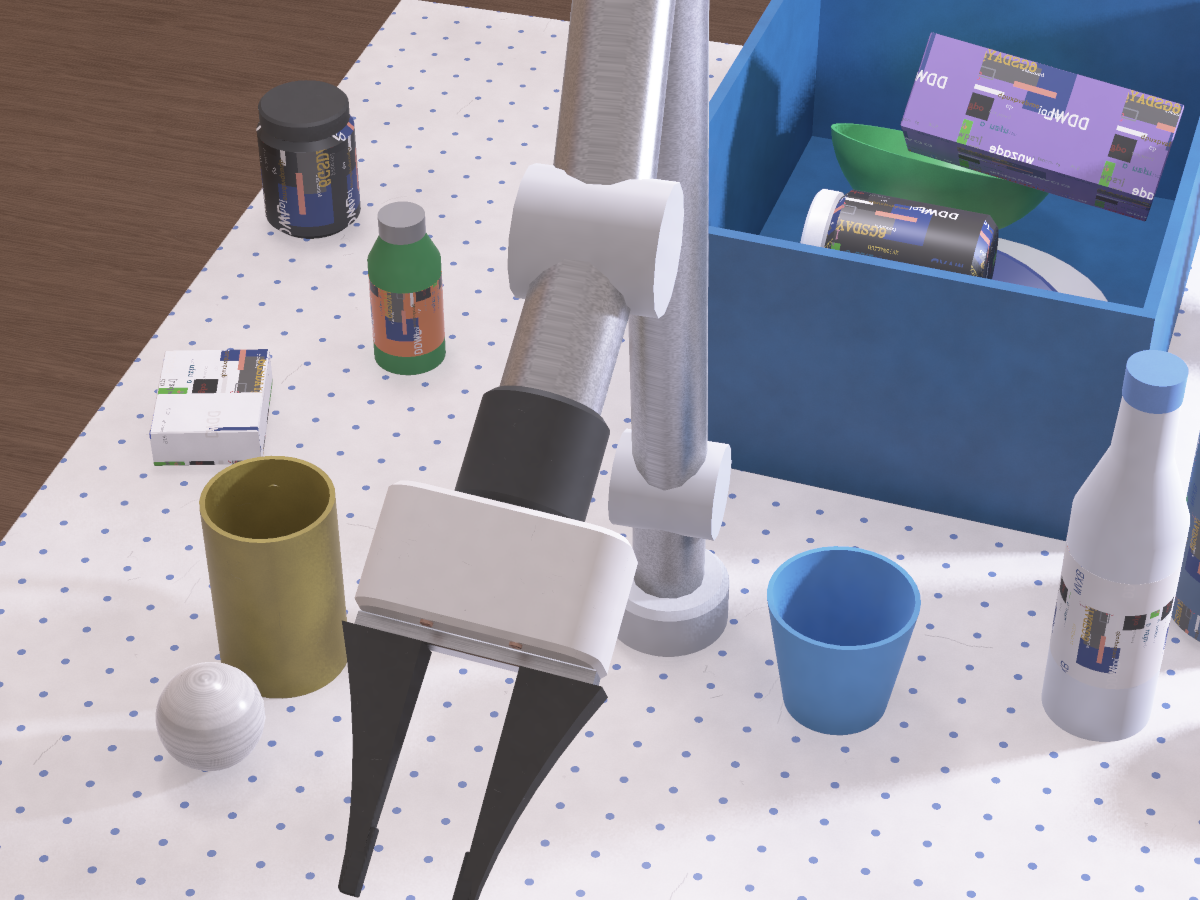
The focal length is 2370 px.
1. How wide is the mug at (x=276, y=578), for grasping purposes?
0.07 m.
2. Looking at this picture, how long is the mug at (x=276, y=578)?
0.13 m.
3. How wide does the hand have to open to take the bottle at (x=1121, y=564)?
0.06 m.
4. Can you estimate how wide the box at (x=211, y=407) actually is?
0.07 m.
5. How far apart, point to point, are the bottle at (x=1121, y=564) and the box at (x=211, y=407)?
0.58 m.
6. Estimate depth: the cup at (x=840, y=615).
1.31 m.
